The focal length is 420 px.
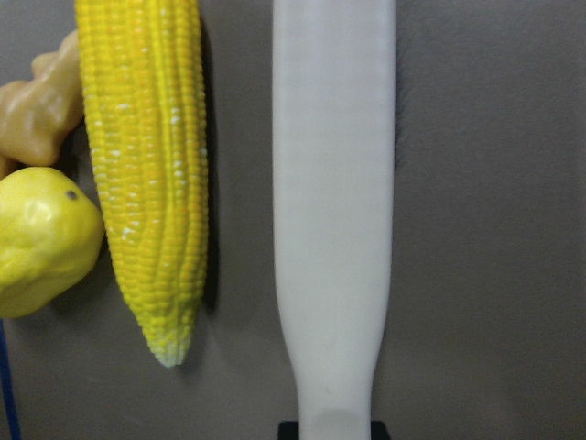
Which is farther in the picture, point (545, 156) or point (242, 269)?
point (242, 269)

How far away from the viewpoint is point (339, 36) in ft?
0.413

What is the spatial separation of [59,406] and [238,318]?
14.2 centimetres

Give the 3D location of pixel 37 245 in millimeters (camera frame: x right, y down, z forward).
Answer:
(-121, 13, 199)

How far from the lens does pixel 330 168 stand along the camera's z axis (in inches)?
5.07

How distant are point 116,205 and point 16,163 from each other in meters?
0.084

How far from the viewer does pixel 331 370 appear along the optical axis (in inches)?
5.15

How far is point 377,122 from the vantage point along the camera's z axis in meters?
0.130

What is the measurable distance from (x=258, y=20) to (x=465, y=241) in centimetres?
13.9

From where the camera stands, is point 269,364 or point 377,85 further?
point 269,364

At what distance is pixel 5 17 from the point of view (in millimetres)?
248

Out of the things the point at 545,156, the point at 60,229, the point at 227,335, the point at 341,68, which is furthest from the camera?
the point at 227,335

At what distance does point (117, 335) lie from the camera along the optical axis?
0.801 ft

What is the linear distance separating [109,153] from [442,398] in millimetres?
185

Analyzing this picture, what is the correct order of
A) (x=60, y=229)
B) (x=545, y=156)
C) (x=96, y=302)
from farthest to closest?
1. (x=96, y=302)
2. (x=60, y=229)
3. (x=545, y=156)

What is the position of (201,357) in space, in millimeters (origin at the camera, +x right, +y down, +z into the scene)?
(-50, 75, 228)

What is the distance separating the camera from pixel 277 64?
0.131m

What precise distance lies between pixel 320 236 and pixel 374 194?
0.070 ft

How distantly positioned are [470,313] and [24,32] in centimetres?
28.4

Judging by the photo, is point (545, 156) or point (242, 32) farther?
point (242, 32)

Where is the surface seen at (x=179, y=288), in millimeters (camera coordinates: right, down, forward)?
(-52, 32, 192)

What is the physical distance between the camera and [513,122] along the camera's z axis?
172 millimetres

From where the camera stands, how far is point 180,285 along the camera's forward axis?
0.627 ft
